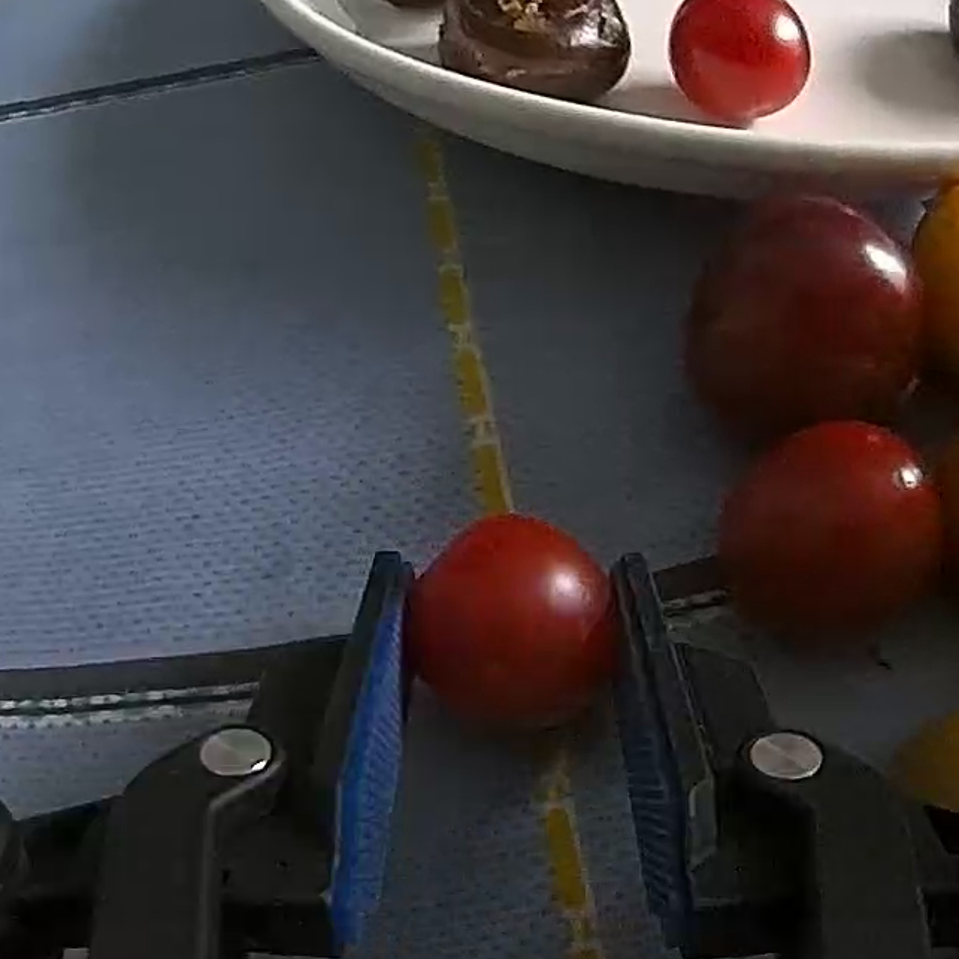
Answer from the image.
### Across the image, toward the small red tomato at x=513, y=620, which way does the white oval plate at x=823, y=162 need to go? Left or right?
left

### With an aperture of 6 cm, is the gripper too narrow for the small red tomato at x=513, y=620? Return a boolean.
false

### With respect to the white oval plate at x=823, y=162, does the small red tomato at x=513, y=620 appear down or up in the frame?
down

